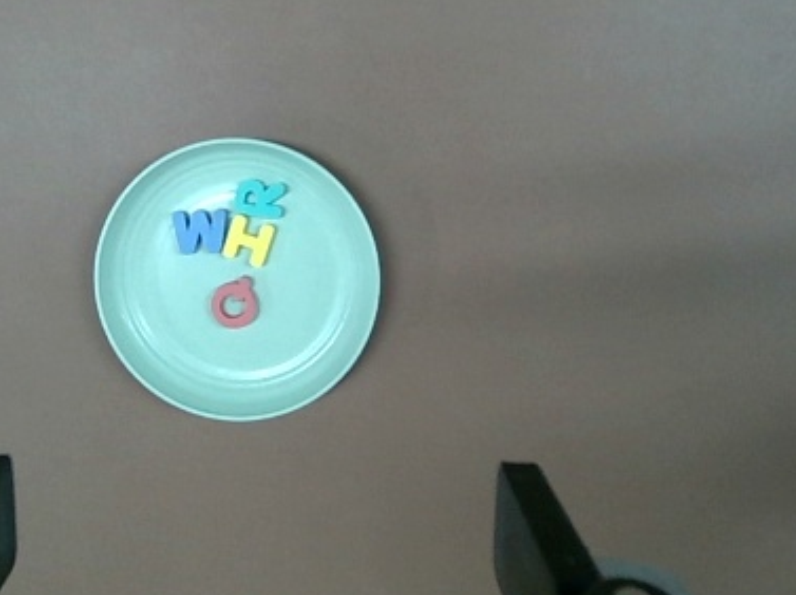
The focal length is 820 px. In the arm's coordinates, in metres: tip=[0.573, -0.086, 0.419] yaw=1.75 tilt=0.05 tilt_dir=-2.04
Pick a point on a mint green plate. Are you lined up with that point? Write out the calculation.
Mint green plate: pixel (317, 281)
Spot straight below the gripper: (321, 247)
Error right in the image ≈ -0.002 m
Error up in the image ≈ -0.025 m
Image right, in the arm's axes = (cos(yaw), sin(yaw)) = (cos(1.75), sin(1.75)) = (-0.178, 0.984)
Image up, in the arm's axes = (-sin(yaw), cos(yaw)) = (-0.984, -0.178)
Move = error right * image right + error up * image up = -0.002 * (-0.178, 0.984) + (-0.025) * (-0.984, -0.178) = (0.025, 0.002) m
Target = tip + move = (0.573, -0.086) + (0.025, 0.002) = (0.598, -0.084) m
Distance to move = sqrt(0.025^2 + 0.002^2) = 0.025 m
Lined up (within 0.02 m)? 0.025 >= 0.02, so no
